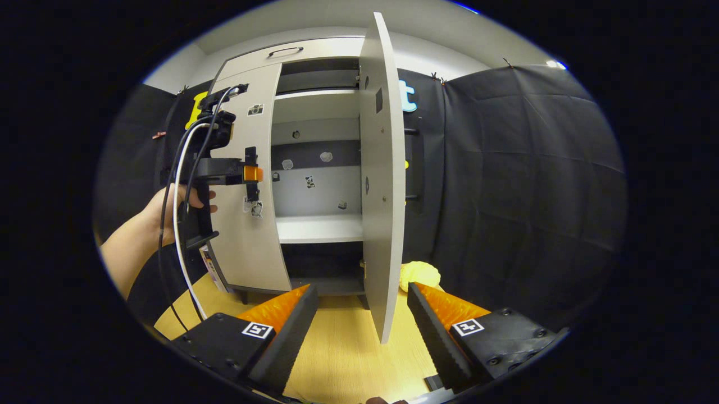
1. I need to know: is pixel column 469, row 285 over 70 inches from the camera?
No.
2. Check whether the distance from the camera to pixel column 456, row 102 is below 57 inches.
Yes.
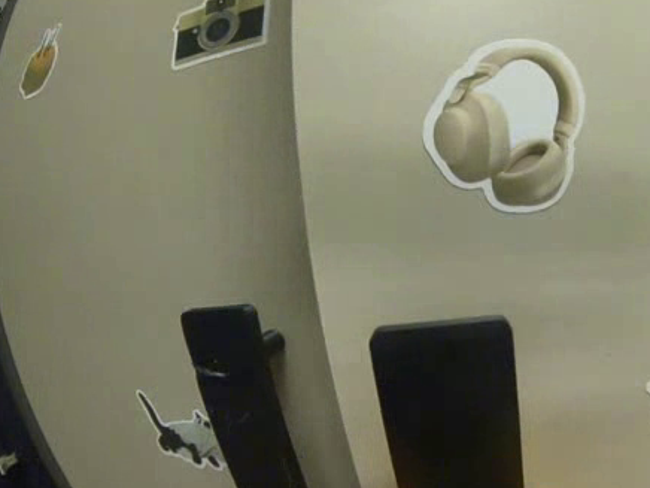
3. I need to know: is pixel column 240, row 239 over 5.9 inches from the camera?
Yes.
4. Check whether the distance from the camera to pixel column 410, row 193 is below 10 inches.
Yes.
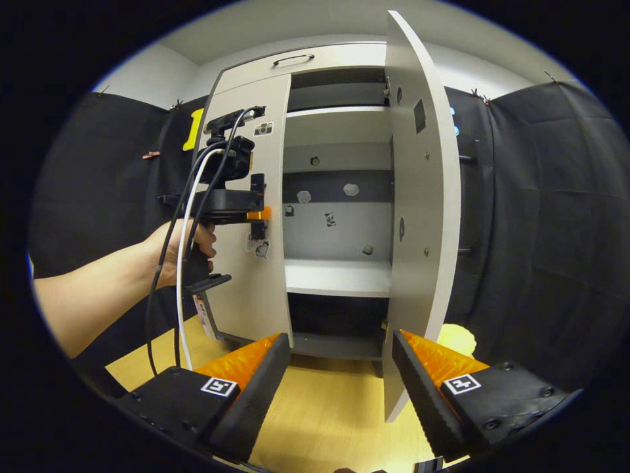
5. I need to know: is pixel column 290, row 213 over 54 inches from the camera?
No.
6. Check whether the distance from the camera to pixel column 325, row 315 is below 10 inches.
No.
